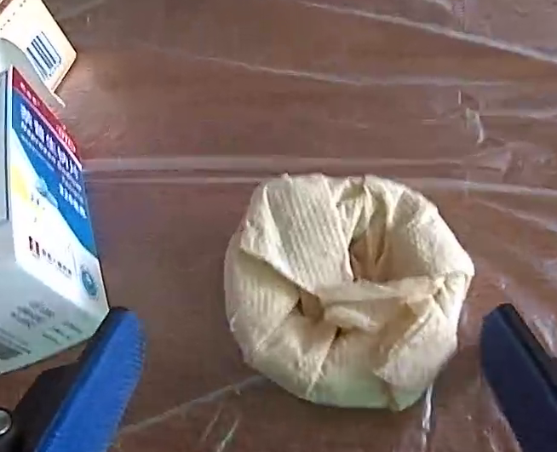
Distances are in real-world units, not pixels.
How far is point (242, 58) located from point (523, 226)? Estimated: 11.4 cm.
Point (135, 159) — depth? Somewhere near 17.4 cm.
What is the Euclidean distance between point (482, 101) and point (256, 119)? approx 7.3 cm
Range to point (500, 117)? Point (500, 117) sits about 14.8 cm away.
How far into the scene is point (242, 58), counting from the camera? The camera is 18.5 cm from point (242, 58).
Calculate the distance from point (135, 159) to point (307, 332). roughly 9.5 cm
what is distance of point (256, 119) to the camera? It's about 16.9 cm away.
